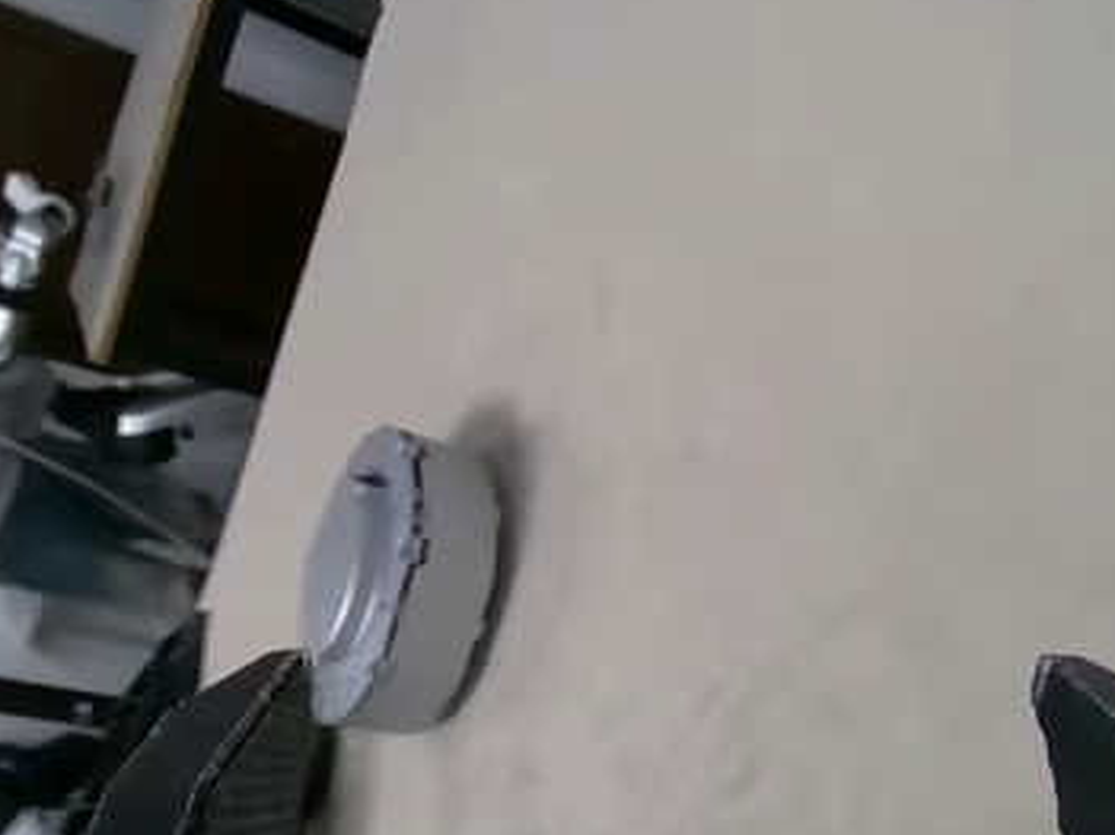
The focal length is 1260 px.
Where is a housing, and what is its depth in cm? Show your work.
Position in the image: (390, 578)
Edges: (369, 727), (427, 437)
Size in the image = sqrt((427 - 369)^2 + (727 - 437)^2) = 296 px
True size ≈ 8.3 cm
Distance = focal length * true size / size in the image = 1260 * 8.3 / 296 = 35.3 cm
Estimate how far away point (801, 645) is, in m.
0.22
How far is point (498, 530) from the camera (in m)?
0.35
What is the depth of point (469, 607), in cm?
34.0
